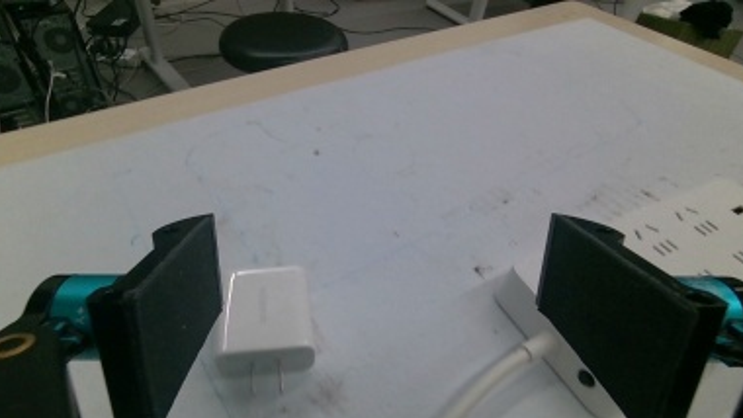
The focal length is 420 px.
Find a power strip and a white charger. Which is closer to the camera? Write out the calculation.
Power strip: at (691, 233), depth ~ 27.0 cm
White charger: at (262, 327), depth ~ 20.1 cm
Depths: 20.1 < 27.0
Closer to the camera: white charger
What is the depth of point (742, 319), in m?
0.07
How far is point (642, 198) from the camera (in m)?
0.34
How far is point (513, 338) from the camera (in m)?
0.24
